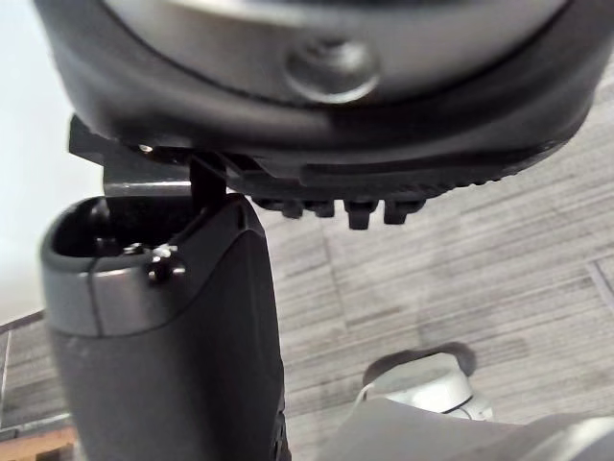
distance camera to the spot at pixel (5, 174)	43.3 centimeters
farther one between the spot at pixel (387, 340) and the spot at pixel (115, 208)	the spot at pixel (387, 340)
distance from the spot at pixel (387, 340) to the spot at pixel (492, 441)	35.6 centimeters
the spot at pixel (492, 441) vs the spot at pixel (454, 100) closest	the spot at pixel (454, 100)
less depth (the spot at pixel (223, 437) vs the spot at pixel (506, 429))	the spot at pixel (223, 437)
